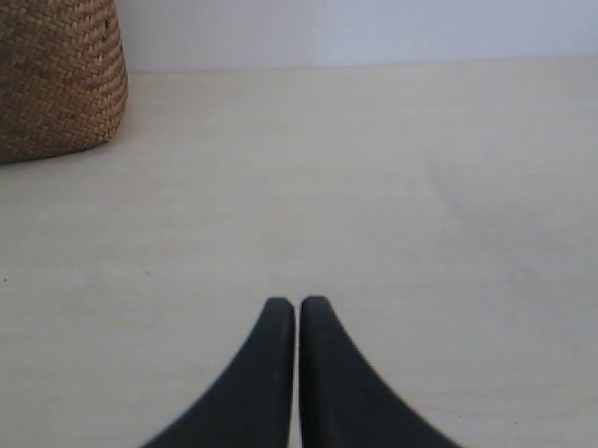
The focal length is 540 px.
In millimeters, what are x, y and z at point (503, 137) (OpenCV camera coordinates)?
(191, -81, 504)

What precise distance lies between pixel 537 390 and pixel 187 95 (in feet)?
1.498

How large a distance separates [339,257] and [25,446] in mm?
215

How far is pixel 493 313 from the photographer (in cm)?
34.2

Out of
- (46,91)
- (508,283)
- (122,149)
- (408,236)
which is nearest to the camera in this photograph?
(508,283)

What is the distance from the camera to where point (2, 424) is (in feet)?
0.984

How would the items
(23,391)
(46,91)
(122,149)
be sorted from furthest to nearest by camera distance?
(122,149) > (46,91) > (23,391)

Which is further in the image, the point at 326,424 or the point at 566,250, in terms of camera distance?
the point at 566,250

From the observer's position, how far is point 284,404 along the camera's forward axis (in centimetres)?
7.9

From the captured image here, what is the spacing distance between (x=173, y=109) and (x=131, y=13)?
0.134 m

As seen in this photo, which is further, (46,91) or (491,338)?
(46,91)

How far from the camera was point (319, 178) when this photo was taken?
464mm

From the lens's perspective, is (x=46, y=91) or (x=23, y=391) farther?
(x=46, y=91)

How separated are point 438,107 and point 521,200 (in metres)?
0.167

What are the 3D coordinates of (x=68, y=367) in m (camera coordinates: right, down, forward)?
(-0.134, 0.083, 0.327)

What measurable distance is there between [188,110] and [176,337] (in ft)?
0.994

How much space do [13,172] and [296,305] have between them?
46.1 centimetres

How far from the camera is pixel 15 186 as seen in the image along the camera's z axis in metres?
0.471

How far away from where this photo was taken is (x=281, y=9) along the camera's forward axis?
60.5 cm

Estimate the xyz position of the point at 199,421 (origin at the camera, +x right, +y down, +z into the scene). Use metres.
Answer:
(-0.013, 0.025, 0.073)

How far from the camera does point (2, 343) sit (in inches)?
13.44

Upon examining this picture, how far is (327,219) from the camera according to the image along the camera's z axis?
1.383 ft

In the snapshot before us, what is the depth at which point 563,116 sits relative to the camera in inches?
20.80
